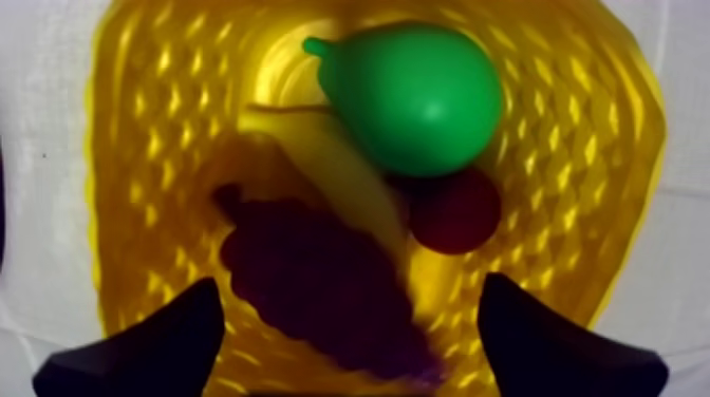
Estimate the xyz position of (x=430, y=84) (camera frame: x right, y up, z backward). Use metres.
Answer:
(0.022, 0.041, -0.140)

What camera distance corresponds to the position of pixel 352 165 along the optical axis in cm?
18.1

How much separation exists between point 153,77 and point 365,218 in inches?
4.40

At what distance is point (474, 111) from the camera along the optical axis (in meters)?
0.14

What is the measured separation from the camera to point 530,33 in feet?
0.46

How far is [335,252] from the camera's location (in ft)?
0.63

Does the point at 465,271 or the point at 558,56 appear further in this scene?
the point at 465,271

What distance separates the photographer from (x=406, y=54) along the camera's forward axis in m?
0.14

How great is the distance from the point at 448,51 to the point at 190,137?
0.342 feet

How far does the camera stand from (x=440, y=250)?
19.4cm

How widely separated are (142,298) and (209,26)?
0.10 metres

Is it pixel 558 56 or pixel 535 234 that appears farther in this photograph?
pixel 535 234

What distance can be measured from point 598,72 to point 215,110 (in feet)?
0.50

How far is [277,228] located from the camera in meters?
0.19

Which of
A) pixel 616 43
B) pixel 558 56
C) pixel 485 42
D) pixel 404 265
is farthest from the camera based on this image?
pixel 404 265

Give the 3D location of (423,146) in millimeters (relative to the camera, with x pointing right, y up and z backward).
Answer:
(20, 20, -147)

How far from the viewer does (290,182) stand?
0.618 feet

